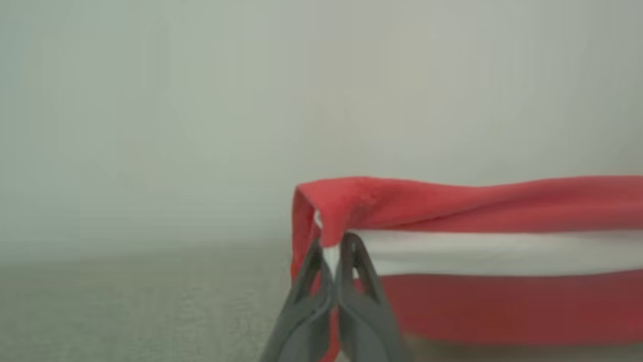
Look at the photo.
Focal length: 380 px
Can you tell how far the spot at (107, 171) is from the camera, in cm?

The camera is 40.1 cm from the spot at (107, 171).

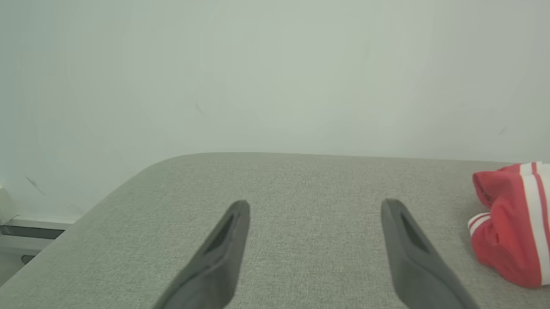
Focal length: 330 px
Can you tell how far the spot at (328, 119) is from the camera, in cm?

The camera is 63.9 cm from the spot at (328, 119).

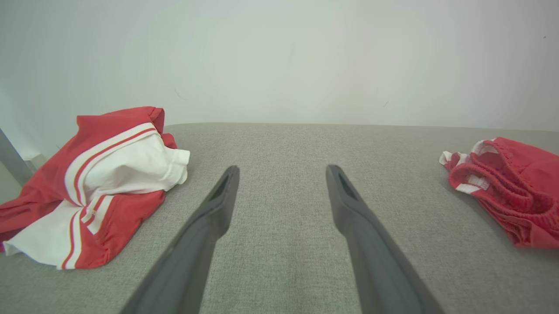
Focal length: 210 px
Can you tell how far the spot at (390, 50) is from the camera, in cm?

The camera is 53.3 cm from the spot at (390, 50).

